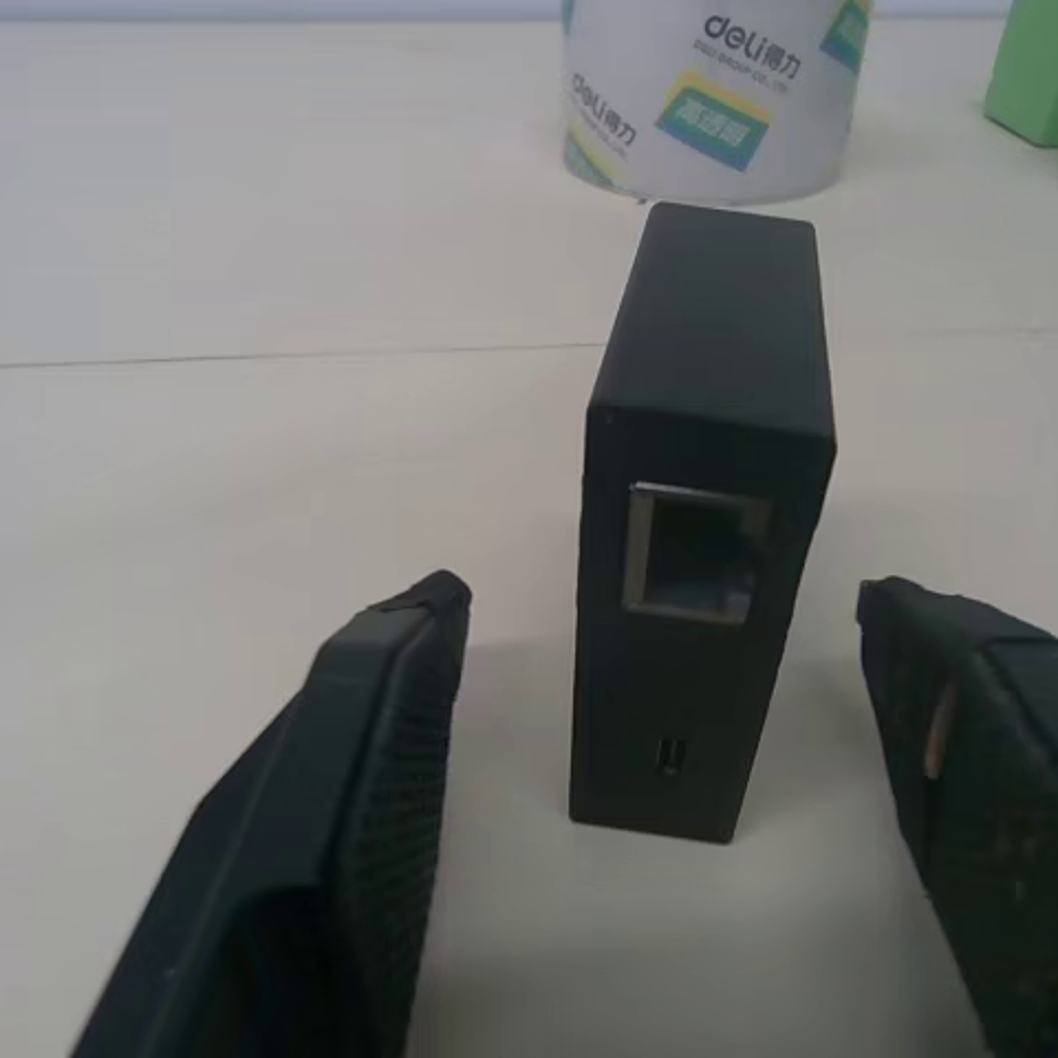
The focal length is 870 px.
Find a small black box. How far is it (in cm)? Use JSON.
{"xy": [704, 519], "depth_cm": 7.8}
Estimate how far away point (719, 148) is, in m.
0.263
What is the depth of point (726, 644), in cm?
8.3
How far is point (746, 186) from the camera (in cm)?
27.4
